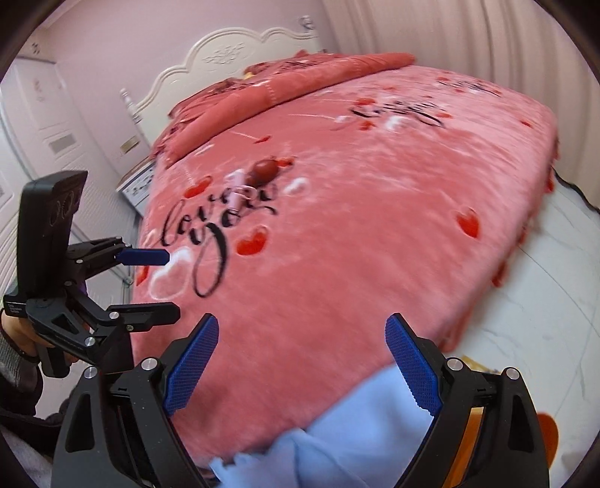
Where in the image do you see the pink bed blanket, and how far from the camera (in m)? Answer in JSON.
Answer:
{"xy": [356, 244], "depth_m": 0.267}

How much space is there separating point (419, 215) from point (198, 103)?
137.2 centimetres

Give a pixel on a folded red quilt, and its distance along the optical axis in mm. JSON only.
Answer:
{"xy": [300, 79], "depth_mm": 861}

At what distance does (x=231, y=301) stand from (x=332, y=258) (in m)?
0.13

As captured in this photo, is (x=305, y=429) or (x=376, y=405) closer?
(x=376, y=405)

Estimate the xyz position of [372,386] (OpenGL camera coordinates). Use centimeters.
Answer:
(7.1, -12.7, -19.0)

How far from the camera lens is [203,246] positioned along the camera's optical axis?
35.4 centimetres

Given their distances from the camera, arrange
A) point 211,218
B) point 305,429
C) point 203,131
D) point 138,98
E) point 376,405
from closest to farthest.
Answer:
point 376,405 → point 305,429 → point 211,218 → point 203,131 → point 138,98

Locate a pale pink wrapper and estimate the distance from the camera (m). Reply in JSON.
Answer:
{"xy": [239, 192], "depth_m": 0.389}

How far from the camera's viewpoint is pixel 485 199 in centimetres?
25.7

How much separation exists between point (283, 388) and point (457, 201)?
0.32 meters

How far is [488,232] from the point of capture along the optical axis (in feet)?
0.79

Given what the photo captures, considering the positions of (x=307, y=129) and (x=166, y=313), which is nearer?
(x=166, y=313)

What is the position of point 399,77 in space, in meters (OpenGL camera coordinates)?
(0.502, 0.887, -0.827)

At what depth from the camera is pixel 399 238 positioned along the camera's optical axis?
0.841 ft

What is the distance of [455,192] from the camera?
275mm

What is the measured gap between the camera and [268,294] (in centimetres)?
25.5

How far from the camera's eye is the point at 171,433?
4.2cm

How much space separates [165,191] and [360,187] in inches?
22.99

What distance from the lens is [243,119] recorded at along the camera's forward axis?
0.86m
